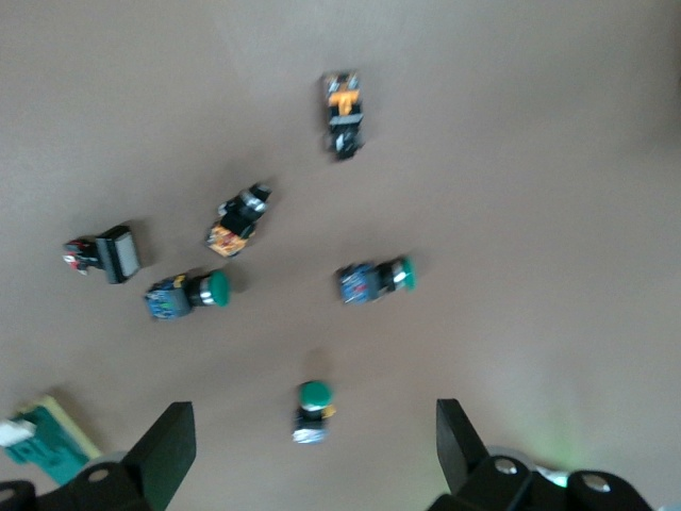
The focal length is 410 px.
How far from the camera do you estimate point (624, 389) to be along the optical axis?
0.58 metres

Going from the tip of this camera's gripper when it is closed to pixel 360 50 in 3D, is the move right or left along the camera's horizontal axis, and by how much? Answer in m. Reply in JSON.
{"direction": "right", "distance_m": 0.026}

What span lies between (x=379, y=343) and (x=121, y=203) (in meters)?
0.32

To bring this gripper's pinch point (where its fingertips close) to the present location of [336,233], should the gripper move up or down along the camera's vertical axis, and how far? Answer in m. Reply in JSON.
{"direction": "up", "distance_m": 0.085}

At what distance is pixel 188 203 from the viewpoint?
40.8 cm

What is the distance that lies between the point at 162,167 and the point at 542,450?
64.4 cm

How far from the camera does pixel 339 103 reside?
35.5 centimetres

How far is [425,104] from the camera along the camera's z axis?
39.6 centimetres

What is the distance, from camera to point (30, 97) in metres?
0.36

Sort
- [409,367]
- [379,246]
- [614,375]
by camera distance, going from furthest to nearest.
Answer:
[614,375], [409,367], [379,246]

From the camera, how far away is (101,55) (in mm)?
350

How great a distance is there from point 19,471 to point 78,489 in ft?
1.91

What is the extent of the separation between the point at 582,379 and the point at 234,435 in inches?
18.81

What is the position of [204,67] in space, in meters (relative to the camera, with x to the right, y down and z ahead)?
(-0.122, -0.168, 0.362)

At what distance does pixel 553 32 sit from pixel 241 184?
33.0 centimetres

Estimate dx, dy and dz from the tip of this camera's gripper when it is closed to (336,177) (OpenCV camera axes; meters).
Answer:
(0.005, -0.140, 0.250)

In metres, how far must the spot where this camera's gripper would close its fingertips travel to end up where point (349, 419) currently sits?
0.41

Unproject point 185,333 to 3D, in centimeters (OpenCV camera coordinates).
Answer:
(-17.9, 8.7, 46.6)

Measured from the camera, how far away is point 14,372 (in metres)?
0.46

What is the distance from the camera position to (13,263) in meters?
0.41

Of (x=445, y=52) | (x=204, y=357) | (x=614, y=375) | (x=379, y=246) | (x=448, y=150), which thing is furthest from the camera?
(x=614, y=375)

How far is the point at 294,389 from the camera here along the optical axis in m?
0.51

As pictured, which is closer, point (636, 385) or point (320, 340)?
point (320, 340)

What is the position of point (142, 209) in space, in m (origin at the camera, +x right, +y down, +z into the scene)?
(-0.198, -0.047, 0.405)

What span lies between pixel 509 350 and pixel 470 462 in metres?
0.46

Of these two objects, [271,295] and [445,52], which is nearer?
[445,52]
